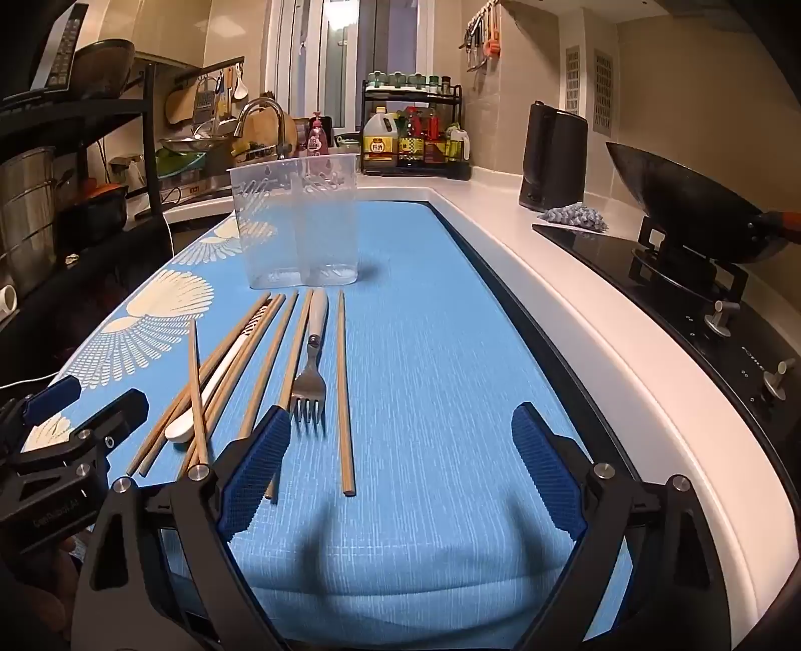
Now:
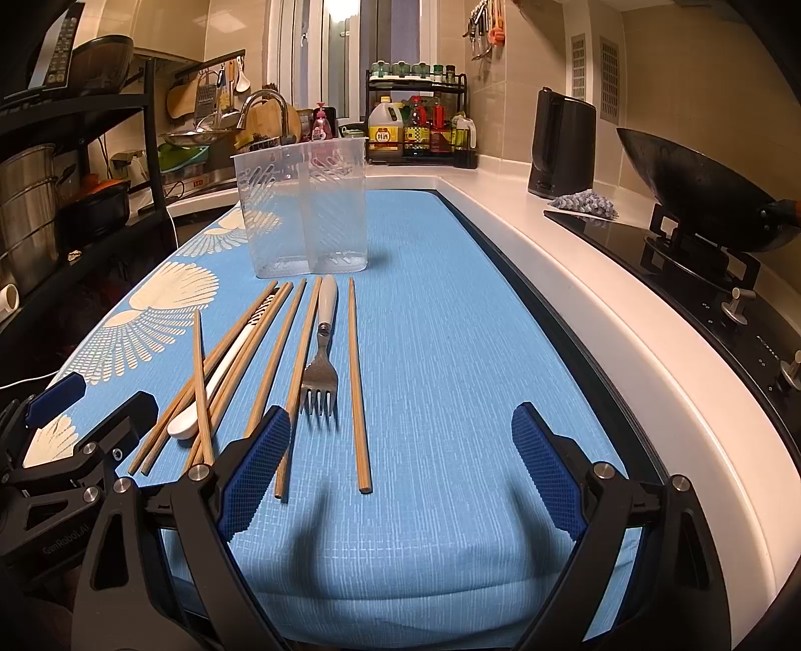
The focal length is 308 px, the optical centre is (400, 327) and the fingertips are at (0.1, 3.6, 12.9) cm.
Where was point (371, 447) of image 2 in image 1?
[355, 453]
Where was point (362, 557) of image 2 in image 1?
[344, 554]
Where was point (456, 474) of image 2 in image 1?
[435, 480]
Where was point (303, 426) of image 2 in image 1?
[293, 432]
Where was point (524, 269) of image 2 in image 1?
[510, 283]
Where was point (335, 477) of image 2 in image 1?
[321, 480]
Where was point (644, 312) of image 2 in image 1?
[625, 325]
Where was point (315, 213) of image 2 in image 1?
[308, 224]
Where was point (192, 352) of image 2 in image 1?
[188, 360]
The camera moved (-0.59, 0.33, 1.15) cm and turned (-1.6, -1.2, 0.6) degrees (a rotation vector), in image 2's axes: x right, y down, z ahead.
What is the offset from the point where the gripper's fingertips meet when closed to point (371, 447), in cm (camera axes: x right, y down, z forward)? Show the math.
Match in image 1: (355, 453)
Lens distortion: small
Without the rotation = (355, 453) rotated by (1.6, 1.2, -0.6) degrees = (363, 443)
Parallax in x = 363 − 371 = -8 px, too small to triangulate
Depth ≈ 16.5 cm
Right of the camera ≈ -1.6 cm
Down from the camera ≈ 6.8 cm
Offset = (right, down, depth) − fingertips = (-1.6, 6.8, 16.5) − (0.1, 3.6, 12.9) = (-1.7, 3.2, 3.6) cm
If I closed now, would that point be between the fingertips? no
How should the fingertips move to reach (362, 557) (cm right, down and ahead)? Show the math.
Match in image 1: (344, 554)
Lens distortion: too large to triangulate
Depth ≈ 11.1 cm
Right of the camera ≈ -1.7 cm
Down from the camera ≈ 10.5 cm
Offset = (right, down, depth) − fingertips = (-1.7, 10.5, 11.1) − (0.1, 3.6, 12.9) = (-1.8, 6.9, -1.8) cm
If I closed now, would that point be between the fingertips? no
